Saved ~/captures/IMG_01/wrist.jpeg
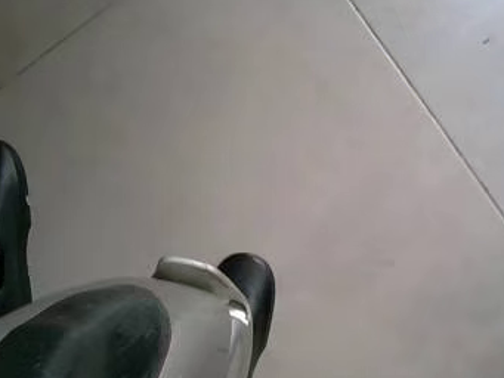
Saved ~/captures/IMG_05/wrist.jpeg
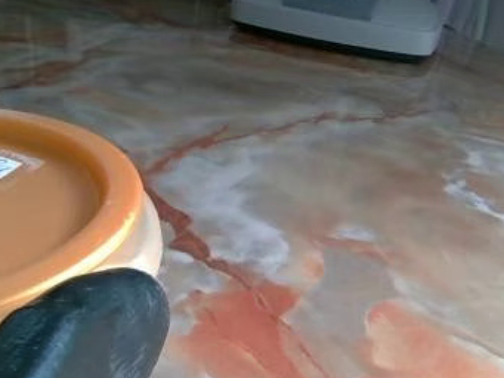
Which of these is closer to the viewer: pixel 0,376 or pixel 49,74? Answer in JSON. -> {"result": "pixel 0,376"}
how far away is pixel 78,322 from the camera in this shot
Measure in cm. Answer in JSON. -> {"result_cm": 7.6}
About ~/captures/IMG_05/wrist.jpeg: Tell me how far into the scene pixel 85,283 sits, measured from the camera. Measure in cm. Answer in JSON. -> {"result_cm": 8.7}
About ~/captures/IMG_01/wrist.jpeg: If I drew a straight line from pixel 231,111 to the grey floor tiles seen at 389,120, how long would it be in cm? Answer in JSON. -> {"result_cm": 16.9}
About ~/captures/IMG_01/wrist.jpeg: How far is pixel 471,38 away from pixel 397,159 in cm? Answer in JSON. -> {"result_cm": 15.1}
